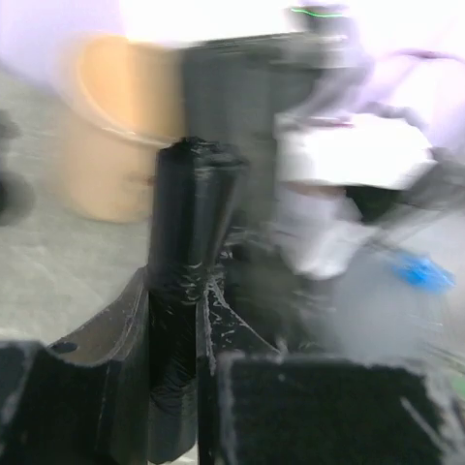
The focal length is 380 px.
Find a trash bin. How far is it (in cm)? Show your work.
Position in the image: (120, 94)
Edges: (116, 222), (125, 39)
Apparent size = √((125 − 116)² + (222 − 39)²) = 183 px
Physical size ≈ 30.9 cm
Distance from the camera = focal length × physical size / apparent size = 380 × 30.9 / 183 = 64.2 cm
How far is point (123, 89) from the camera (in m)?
0.688
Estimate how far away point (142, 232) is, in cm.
73.0
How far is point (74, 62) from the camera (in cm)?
54.1
